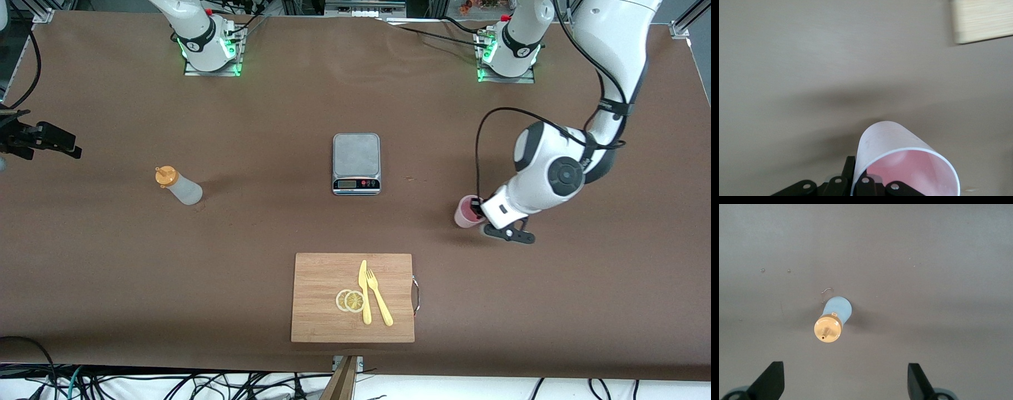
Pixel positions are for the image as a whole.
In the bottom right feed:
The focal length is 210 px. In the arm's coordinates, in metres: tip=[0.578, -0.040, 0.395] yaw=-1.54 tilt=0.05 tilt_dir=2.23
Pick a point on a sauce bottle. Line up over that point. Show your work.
Sauce bottle: pixel (831, 321)
Where the gripper would land: (861, 291)
Error right in the picture ≈ -0.054 m
Error up in the picture ≈ -0.035 m
Picture right, in the arm's axes = (cos(yaw), sin(yaw)) = (cos(-1.54), sin(-1.54)) = (0.031, -1.000)
Picture up, in the arm's axes = (-sin(yaw), cos(yaw)) = (1.000, 0.031)
Move = error right × picture right + error up × picture up = -0.054 × (0.031, -1.000) + (-0.035) × (1.000, 0.031) = (-0.037, 0.053) m
Target = tip + move = (0.578, -0.040) + (-0.037, 0.053) = (0.541, 0.013) m
Length of the move = √((-0.037)² + 0.053²) = 0.065 m
Lined up already (within 0.02 m)? 0.065 ≥ 0.02, so no
